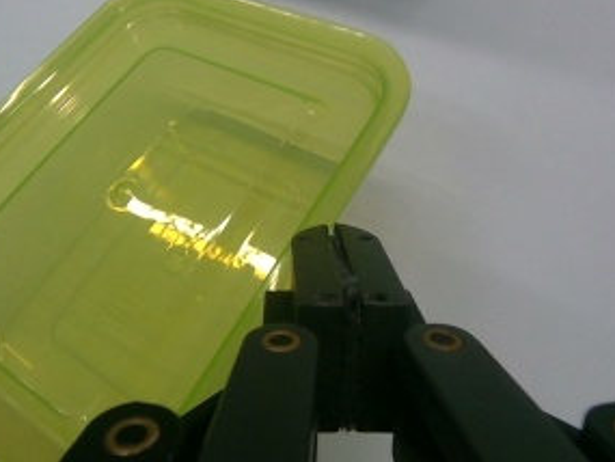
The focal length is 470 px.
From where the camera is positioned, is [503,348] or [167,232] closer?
[503,348]

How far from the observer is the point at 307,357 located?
0.221ft

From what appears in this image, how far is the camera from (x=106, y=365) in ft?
0.53

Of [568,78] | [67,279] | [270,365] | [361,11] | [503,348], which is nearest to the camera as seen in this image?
[270,365]

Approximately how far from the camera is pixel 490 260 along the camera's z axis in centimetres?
16.9

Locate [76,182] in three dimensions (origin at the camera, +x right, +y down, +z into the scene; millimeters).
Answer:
(-97, -20, 194)

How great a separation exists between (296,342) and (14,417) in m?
0.14

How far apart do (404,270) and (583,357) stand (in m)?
0.06

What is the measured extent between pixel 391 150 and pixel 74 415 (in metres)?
0.15

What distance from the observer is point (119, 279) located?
6.90 inches

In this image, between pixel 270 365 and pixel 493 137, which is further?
pixel 493 137

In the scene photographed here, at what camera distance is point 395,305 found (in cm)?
7.8

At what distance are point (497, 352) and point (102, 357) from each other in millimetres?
135

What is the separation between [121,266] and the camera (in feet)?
0.58

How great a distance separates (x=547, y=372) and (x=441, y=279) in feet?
0.14

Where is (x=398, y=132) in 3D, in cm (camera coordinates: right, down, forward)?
(3.7, -4.0, 19.6)

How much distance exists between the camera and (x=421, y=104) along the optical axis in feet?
0.66

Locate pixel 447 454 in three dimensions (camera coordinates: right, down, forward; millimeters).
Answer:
(17, 26, 56)

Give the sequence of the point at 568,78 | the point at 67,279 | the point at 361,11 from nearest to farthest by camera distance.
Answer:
the point at 67,279 < the point at 568,78 < the point at 361,11

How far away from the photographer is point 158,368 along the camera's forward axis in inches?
6.34

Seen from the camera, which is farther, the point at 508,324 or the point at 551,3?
the point at 551,3

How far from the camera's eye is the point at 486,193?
18.1 cm

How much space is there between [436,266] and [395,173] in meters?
0.04
